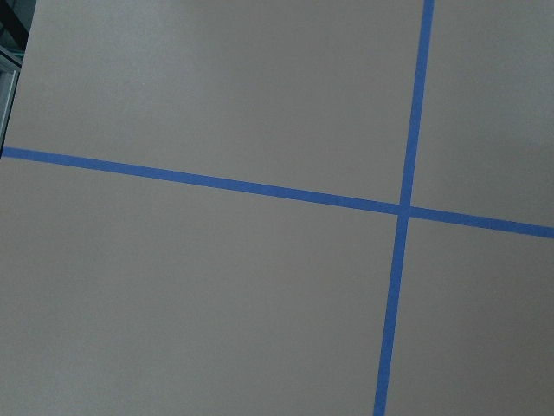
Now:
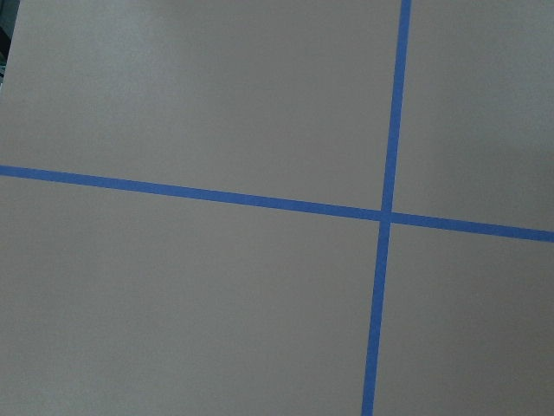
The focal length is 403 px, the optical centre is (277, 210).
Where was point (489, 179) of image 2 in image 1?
[510, 176]
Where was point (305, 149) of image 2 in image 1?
[323, 140]
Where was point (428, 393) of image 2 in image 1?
[442, 391]
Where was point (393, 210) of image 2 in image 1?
[412, 204]
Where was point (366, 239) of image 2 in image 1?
[383, 233]
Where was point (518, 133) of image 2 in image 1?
[541, 129]
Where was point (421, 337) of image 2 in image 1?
[436, 334]
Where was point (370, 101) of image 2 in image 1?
[391, 94]
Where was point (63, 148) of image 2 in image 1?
[80, 133]
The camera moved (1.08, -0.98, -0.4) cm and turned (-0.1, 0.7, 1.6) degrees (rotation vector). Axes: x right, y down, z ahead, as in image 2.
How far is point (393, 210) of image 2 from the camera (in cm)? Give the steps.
Match in image 1: (412, 204)
Lens distortion: small
Corrected for the turn = (412, 204) rotated by (0.1, -0.7, -1.6) degrees = (406, 200)
Parallax in x = 406 - 393 = 13 px
Pixels from centre = 406 - 277 = 129 px
Depth = (focal length * move right - pixels from centre * move ahead) / parallax = (403 * 1.08 - 129 * (-0.4)) / 13 = (435.24 - (-51.6)) / 13 = 486.84 / 13 = 37.4 cm
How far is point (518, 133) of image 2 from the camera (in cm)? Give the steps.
Match in image 1: (541, 129)
Lens distortion: small
Corrected for the turn = (541, 129) rotated by (0.1, -0.7, -1.6) degrees = (532, 122)
Parallax in x = 532 - 518 = 14 px
Pixels from centre = 532 - 277 = 255 px
Depth = (focal length * move right - pixels from centre * move ahead) / parallax = (403 * 1.08 - 255 * (-0.4)) / 14 = (435.24 - (-102)) / 14 = 537.24 / 14 = 38.4 cm
